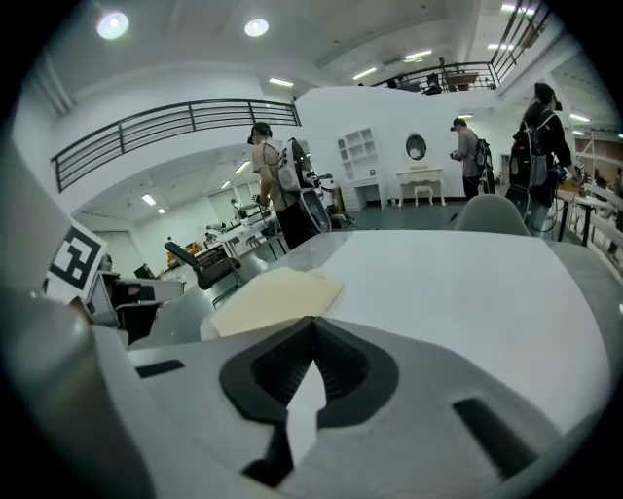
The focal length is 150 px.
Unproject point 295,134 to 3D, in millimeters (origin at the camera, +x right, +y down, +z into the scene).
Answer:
(-539, -3319, 3845)

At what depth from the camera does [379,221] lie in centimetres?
263.7

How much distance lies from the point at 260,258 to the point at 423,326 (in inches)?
109.12

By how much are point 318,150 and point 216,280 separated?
4.217 m

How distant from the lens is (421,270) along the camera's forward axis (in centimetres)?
30.7

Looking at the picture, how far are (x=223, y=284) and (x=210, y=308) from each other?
60.4cm

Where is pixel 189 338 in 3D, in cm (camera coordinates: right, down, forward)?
(-151.3, 114.3, 130.6)

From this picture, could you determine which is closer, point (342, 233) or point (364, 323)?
point (364, 323)

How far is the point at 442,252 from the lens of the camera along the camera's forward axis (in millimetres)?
326

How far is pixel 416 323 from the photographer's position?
0.206m

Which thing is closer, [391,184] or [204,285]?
[204,285]

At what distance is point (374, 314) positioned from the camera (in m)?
0.252

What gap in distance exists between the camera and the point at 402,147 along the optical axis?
104.37 inches

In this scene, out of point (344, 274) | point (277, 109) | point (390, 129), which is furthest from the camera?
point (277, 109)

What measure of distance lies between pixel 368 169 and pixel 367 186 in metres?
0.470

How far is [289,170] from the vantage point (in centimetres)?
107.0

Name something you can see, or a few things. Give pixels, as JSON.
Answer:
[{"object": "pants", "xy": [277, 297]}]

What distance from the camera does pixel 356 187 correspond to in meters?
3.510
